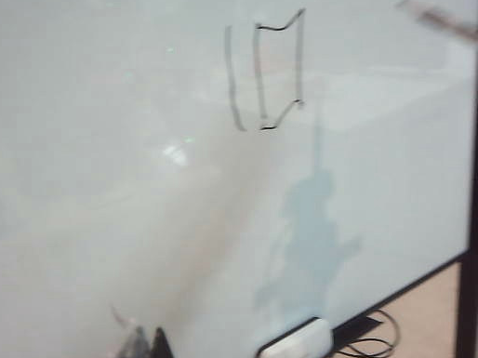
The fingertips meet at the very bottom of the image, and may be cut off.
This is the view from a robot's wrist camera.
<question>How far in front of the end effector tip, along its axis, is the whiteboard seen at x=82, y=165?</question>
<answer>33.9 centimeters</answer>
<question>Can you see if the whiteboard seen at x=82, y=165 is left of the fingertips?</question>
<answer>yes</answer>
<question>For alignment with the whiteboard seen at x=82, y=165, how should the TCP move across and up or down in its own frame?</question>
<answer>10.9 centimeters to the left, 13.5 centimeters down</answer>
